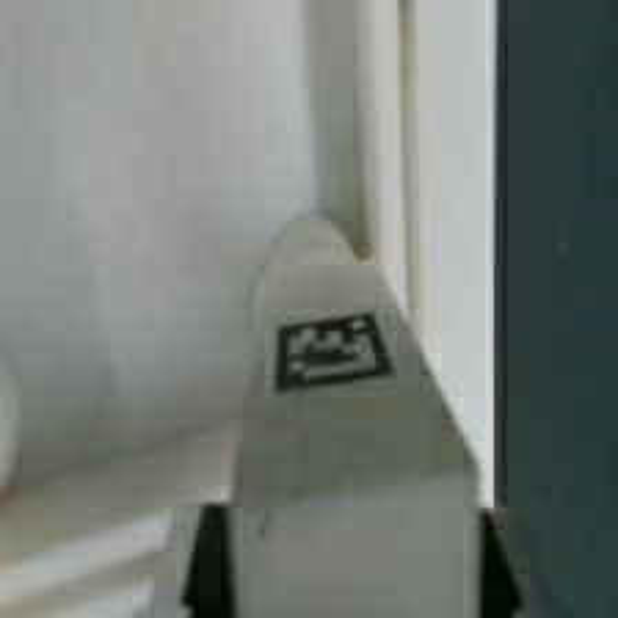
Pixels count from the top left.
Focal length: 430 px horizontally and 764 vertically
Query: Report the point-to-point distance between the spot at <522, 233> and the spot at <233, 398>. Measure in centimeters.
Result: 10.6
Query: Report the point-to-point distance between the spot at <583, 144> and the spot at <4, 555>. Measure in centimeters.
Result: 19.8
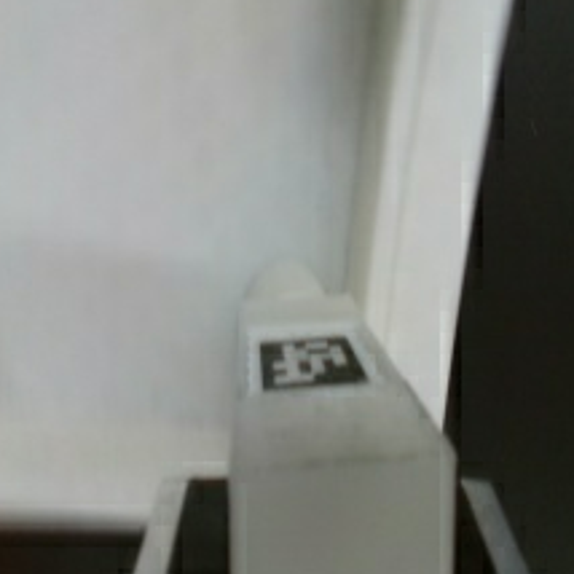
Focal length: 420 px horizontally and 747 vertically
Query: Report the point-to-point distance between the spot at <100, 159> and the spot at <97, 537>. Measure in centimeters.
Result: 7.5
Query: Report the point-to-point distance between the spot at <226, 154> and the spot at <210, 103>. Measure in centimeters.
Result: 1.0
